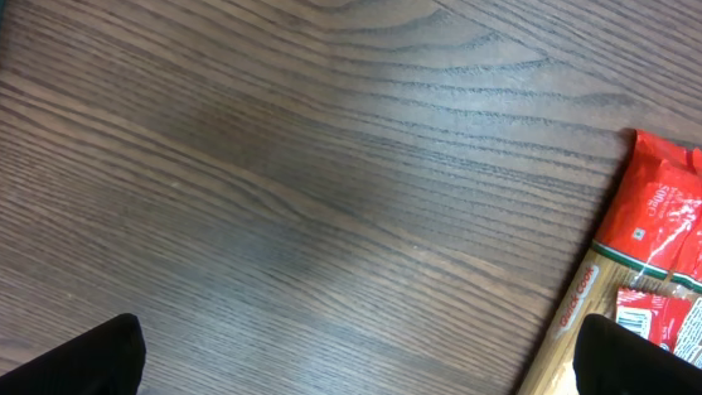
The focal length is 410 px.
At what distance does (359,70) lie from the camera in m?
0.223

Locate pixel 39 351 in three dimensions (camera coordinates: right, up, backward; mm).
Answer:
(-202, -100, -265)

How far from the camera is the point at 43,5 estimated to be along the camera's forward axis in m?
0.217

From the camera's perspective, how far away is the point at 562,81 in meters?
0.223

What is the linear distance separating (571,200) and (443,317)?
104 mm

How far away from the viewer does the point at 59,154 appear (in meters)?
0.235

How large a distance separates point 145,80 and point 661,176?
280mm

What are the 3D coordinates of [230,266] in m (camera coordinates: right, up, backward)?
(-0.074, -0.042, -0.250)

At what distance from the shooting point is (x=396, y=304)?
25.5cm

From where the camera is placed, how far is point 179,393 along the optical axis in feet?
0.891

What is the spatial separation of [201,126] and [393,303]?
0.155m

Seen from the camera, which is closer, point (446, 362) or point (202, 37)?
point (202, 37)

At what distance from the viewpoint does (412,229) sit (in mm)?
243

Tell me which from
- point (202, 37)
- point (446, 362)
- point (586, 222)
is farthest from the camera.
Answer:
point (446, 362)

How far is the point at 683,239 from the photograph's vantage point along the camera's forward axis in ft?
0.681

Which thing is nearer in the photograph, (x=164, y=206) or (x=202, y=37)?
(x=202, y=37)

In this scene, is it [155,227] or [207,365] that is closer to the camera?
[155,227]

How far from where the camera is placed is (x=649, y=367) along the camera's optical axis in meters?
0.069

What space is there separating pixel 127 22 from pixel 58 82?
53 millimetres

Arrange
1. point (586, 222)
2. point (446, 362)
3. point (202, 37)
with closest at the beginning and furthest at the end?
point (202, 37)
point (586, 222)
point (446, 362)

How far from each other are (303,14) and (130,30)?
0.310ft

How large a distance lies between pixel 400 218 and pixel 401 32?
0.104m

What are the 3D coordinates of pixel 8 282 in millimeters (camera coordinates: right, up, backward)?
(-214, -53, -254)
